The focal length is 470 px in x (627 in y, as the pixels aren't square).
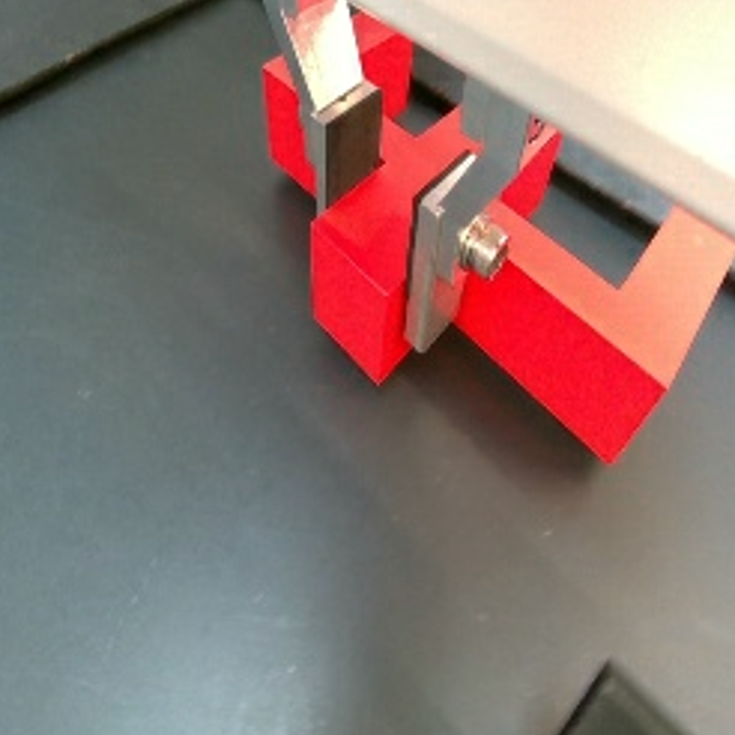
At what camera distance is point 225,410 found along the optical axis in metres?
0.146

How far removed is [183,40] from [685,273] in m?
0.248

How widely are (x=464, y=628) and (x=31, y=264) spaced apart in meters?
0.176

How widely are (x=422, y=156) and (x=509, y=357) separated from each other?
60 mm

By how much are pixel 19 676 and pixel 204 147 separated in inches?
6.40

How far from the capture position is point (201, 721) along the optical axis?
0.108 metres

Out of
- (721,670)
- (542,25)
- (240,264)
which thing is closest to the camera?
(542,25)

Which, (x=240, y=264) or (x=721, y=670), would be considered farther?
(x=240, y=264)

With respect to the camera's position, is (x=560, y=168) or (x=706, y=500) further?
(x=560, y=168)

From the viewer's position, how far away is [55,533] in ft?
0.409

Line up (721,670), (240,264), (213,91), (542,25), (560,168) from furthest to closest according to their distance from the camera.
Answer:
(213,91) → (560,168) → (240,264) → (721,670) → (542,25)

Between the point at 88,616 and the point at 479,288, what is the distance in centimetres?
13.2

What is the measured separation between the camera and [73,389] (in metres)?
0.145

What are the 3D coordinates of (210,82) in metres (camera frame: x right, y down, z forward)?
(-0.079, -0.107, 0.232)

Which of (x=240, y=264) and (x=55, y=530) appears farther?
(x=240, y=264)

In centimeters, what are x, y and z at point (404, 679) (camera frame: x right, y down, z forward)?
(0.9, 5.8, 11.6)

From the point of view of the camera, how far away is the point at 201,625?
117 millimetres

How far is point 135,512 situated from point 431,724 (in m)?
0.089

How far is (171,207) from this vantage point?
0.615 feet

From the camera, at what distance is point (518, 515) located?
139 millimetres

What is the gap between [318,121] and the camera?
5.25 inches

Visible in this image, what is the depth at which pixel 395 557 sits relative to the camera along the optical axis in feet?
0.426

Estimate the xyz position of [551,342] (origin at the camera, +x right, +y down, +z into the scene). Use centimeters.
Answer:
(5.6, -0.6, 14.5)
